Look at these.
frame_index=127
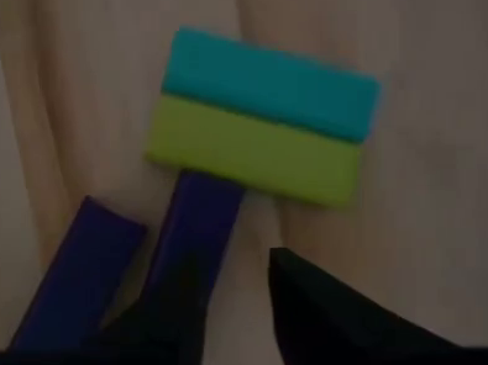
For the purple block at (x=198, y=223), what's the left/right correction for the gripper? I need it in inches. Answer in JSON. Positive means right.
{"right_in": -0.4}
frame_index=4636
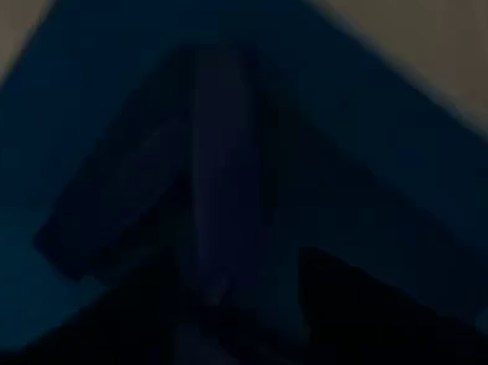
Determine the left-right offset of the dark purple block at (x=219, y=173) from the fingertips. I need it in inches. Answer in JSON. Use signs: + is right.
{"right_in": -0.2}
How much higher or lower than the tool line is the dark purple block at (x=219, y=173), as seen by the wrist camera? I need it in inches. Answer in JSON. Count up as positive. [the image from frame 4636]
{"up_in": 0.8}
